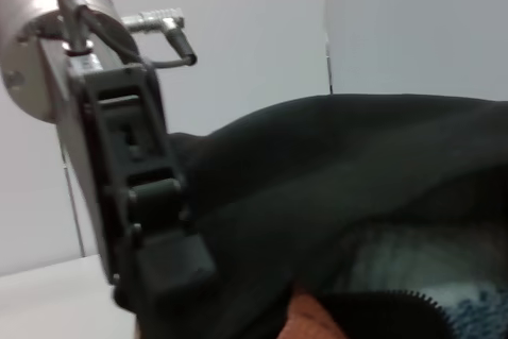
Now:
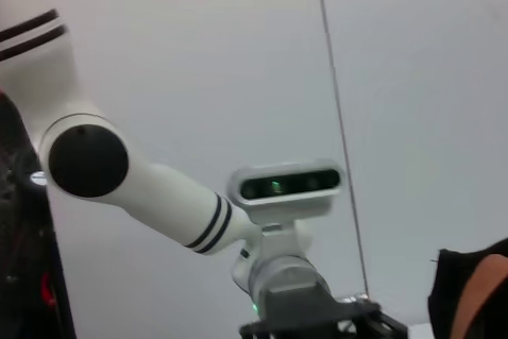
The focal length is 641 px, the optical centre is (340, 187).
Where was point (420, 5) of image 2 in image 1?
out of view
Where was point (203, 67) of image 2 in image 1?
out of view
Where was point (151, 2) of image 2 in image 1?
out of view
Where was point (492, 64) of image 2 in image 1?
out of view
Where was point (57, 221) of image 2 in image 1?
out of view
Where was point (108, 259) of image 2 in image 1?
out of view
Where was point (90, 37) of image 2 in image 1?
out of view
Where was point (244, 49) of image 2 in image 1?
out of view
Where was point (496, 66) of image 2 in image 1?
out of view
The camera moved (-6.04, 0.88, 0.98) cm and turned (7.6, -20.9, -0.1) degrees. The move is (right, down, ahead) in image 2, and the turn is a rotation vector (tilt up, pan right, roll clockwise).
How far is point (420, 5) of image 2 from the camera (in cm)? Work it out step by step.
Match in image 1: out of view, so can't triangulate
Depth ≈ 86.8 cm
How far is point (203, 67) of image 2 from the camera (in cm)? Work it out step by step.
Match in image 1: out of view, so can't triangulate
Depth ≈ 82.7 cm
